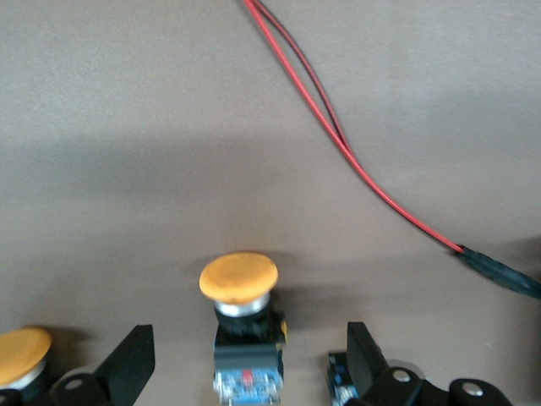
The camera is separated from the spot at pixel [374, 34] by 5.8 inches.
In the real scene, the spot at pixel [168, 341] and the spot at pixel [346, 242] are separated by 4.8 inches, point to point.
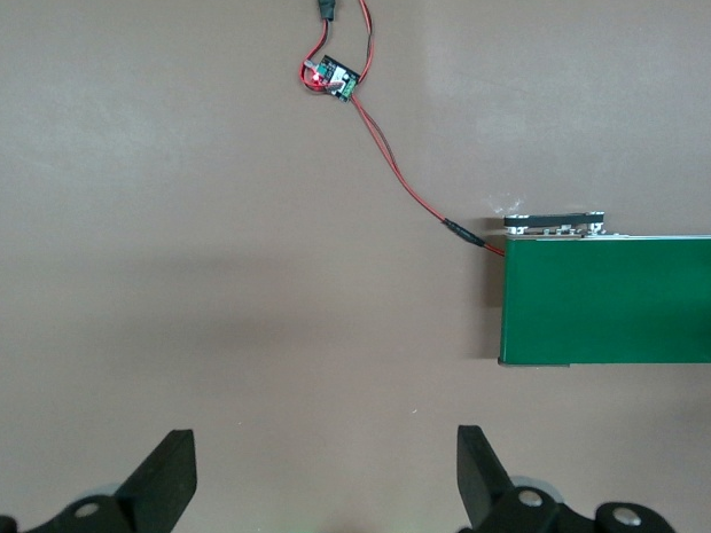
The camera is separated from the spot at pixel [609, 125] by 20.8 inches.
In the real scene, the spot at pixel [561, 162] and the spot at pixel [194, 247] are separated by 18.7 inches, point to point.
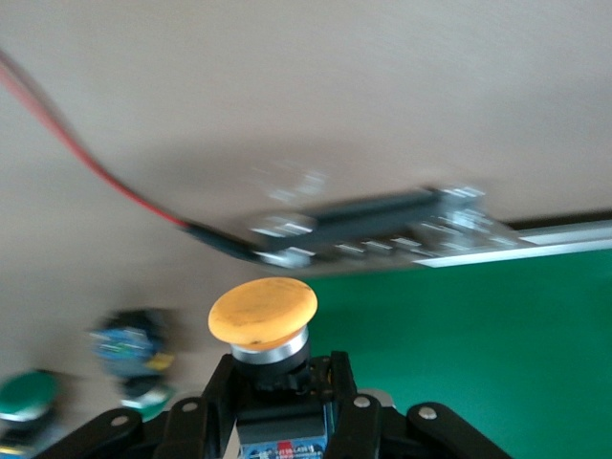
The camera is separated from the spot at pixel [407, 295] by 7.5 inches.
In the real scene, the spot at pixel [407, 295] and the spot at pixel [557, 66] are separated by 6.4 inches, point to point.
